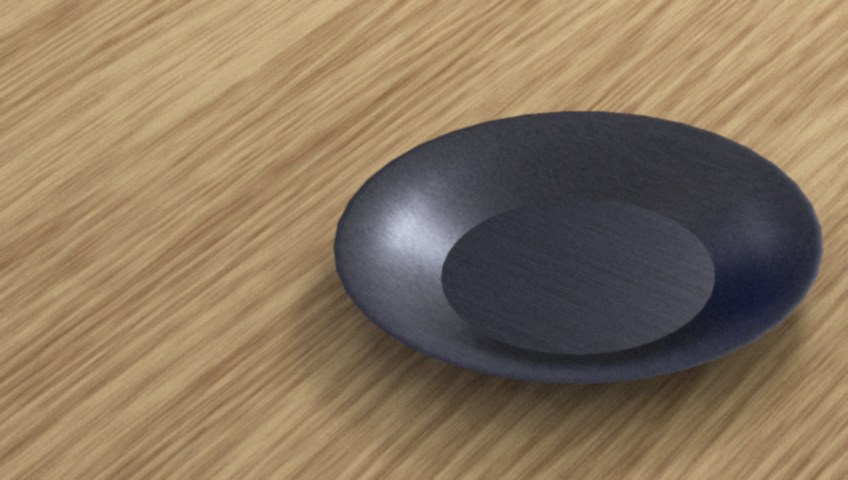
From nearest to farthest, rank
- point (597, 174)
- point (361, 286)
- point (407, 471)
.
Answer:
point (407, 471)
point (361, 286)
point (597, 174)

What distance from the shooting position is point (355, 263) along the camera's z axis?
958 millimetres

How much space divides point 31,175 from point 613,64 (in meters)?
0.239

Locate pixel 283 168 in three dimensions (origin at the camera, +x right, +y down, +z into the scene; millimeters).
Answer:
(-54, -28, 1046)

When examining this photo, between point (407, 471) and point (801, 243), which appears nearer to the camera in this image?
point (407, 471)

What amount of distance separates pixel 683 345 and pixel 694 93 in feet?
0.612

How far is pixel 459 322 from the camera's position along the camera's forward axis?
0.947 metres

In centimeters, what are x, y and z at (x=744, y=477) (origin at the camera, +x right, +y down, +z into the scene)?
(10.4, 7.7, 87.8)

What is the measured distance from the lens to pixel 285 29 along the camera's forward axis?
1137mm

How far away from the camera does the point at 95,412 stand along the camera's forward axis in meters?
0.921

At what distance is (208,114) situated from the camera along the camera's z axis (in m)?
1.082

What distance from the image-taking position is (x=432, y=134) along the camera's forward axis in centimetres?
106.2

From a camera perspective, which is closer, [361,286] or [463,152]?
[361,286]

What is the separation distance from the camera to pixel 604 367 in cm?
90.8

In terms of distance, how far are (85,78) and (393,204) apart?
18.0 cm

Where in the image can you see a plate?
(578, 247)

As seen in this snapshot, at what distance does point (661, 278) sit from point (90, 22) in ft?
1.013

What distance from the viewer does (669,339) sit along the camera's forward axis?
0.932m
